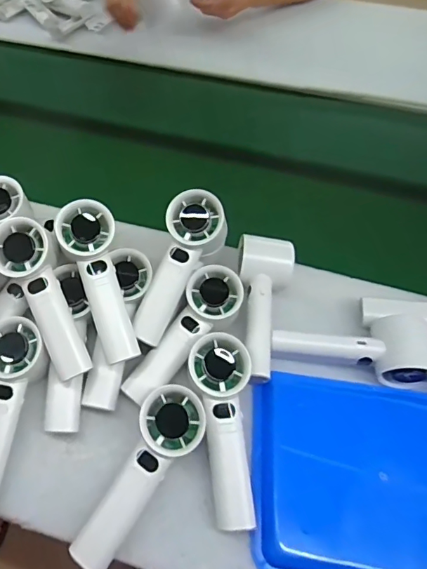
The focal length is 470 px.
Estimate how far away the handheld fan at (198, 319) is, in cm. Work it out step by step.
Edges: (226, 267), (138, 405)
Real size ≈ 16.3 cm
Size in the image = √((226 - 138)² + (405 - 267)²) = 164 px
Depth = focal length · real size / size in the image = 470 · 16.3 / 164 = 46.7 cm
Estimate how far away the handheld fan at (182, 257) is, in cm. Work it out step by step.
Edges: (200, 189), (153, 347)
Real size ≈ 17.5 cm
Size in the image = √((200 - 153)² + (347 - 189)²) = 165 px
Depth = focal length · real size / size in the image = 470 · 17.5 / 165 = 49.8 cm
